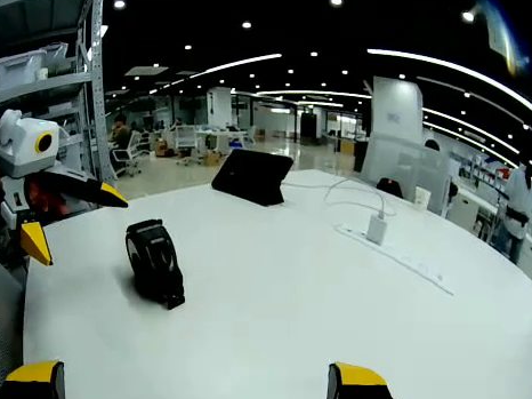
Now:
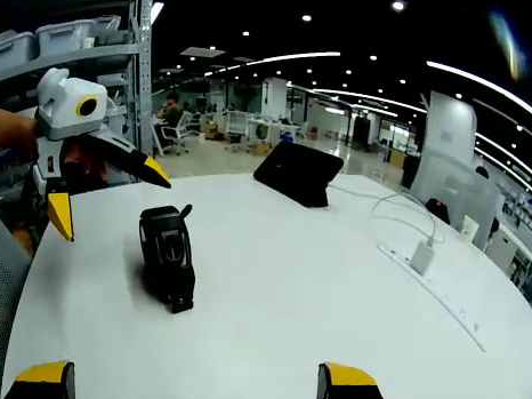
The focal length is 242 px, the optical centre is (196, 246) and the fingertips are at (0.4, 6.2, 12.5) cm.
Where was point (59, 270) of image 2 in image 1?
[54, 290]
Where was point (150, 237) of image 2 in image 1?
[140, 247]
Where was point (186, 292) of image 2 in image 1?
[177, 289]
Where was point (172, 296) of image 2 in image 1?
[167, 295]
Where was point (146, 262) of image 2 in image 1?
[135, 271]
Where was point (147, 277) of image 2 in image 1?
[139, 284]
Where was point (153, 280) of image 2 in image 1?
[145, 285]
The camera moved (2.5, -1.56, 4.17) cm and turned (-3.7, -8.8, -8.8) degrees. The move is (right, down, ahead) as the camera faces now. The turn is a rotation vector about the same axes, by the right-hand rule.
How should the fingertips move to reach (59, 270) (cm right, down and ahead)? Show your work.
Match in image 1: (54, 290)
Lens distortion: too large to triangulate
Depth ≈ 30.1 cm
Right of the camera ≈ -19.2 cm
Down from the camera ≈ 3.3 cm
Offset = (right, down, depth) - fingertips = (-19.2, 3.3, 30.1) - (0.4, 6.2, 12.5) = (-19.6, -2.9, 17.6) cm
Between the fingers? no
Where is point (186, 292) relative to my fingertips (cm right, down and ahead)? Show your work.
Match in image 1: (177, 289)
Lens distortion: small
With the camera's turn undone = (177, 289) rotated by (3.7, 8.8, 8.8) degrees = (209, 272)
Parallax in x = 209 - 186 = 23 px
Pixels from centre = 209 - 196 = 13 px
Depth = (focal length * move right - pixels from centre * move ahead) / parallax = (242 * 2.5 - 13 * 4.17) / 23 = (605 - 54.21) / 23 = 550.79 / 23 = 23.9 cm
Right of the camera = (x - centre x) * depth / focal length = (186 - 196) * 23.9 / 242 = -1.0 cm
Down from the camera = (y - centre y) * depth / focal length = (292 - 246) * 23.9 / 242 = 4.5 cm
Offset = (right, down, depth) - fingertips = (-1.0, 4.5, 23.9) - (0.4, 6.2, 12.5) = (-1.4, -1.7, 11.4) cm
Between the fingers? no
